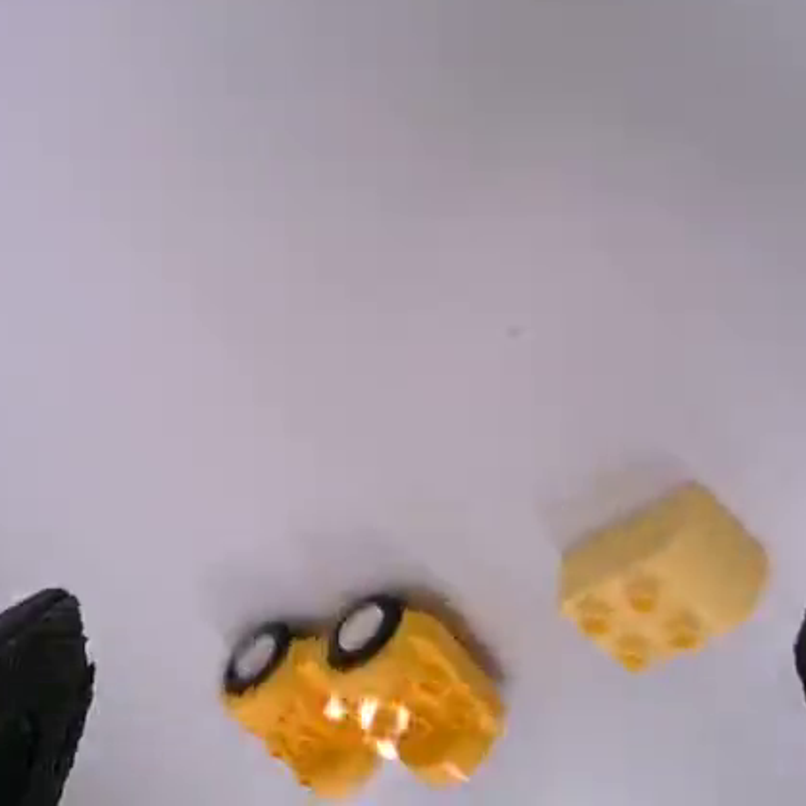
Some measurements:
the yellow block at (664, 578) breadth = 2.1 inches
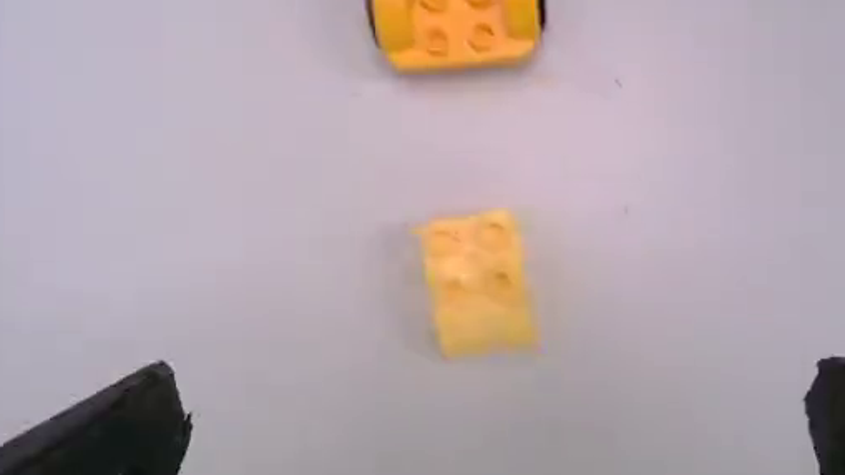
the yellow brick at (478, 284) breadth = 1.3 inches
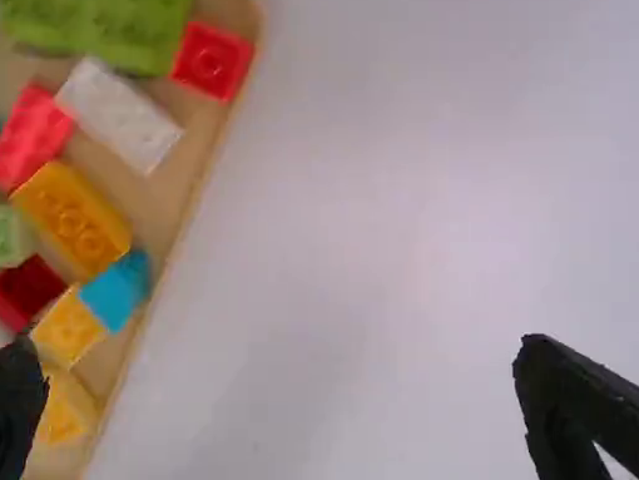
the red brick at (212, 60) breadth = 1.3 inches
